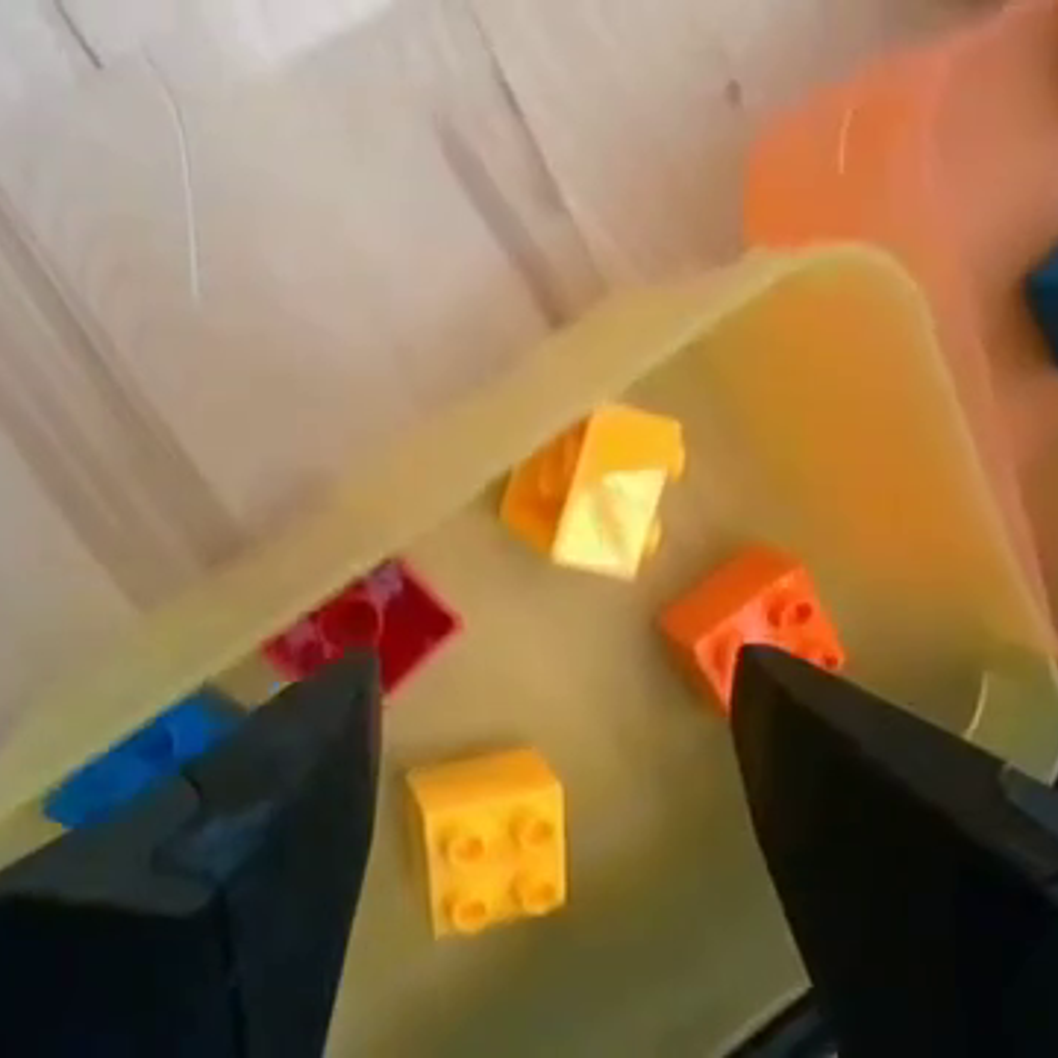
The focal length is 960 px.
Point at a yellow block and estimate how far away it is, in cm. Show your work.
Position in the image: (486, 839)
Opposite edges: (478, 752), (509, 920)
Span in the image = √((509 - 478)² + (920 - 752)²) = 171 px
Physical span ≈ 3.7 cm
Distance = focal length × physical span / span in the image = 960 × 3.7 / 171 = 20.8 cm
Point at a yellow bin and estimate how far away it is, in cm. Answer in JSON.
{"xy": [839, 442], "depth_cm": 19.4}
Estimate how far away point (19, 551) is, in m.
0.184
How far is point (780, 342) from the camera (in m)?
0.191
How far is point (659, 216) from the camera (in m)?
0.206
